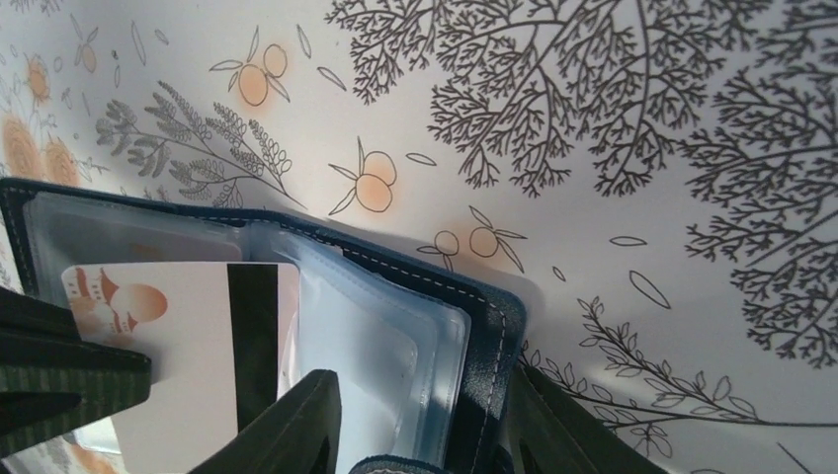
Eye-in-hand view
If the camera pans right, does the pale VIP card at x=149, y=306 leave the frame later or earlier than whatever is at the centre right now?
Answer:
earlier
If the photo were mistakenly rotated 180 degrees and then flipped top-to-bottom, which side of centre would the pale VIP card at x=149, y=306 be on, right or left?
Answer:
right
